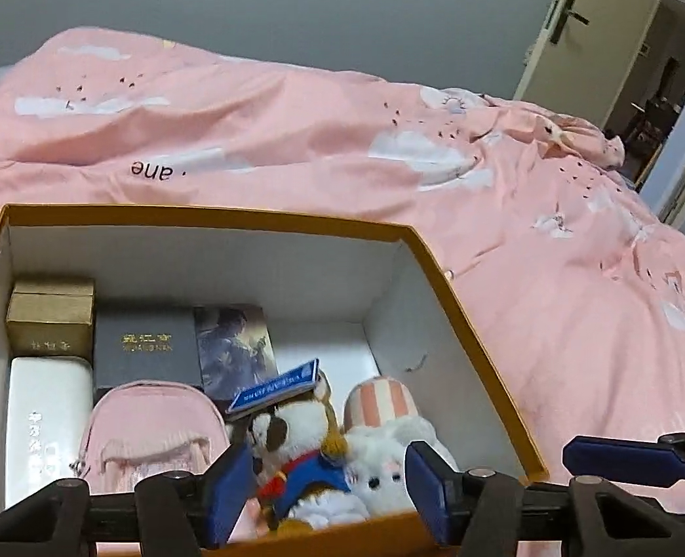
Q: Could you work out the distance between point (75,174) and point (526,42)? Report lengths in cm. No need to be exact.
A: The distance is about 211cm.
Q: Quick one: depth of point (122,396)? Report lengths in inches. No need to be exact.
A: It's 10in away.
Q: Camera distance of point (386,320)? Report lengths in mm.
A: Depth: 409mm.
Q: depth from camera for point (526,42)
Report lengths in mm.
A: Point (526,42) sits about 1947mm away.
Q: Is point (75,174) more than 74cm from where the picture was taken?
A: No.
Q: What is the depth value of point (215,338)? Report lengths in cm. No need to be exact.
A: It's 35cm away.
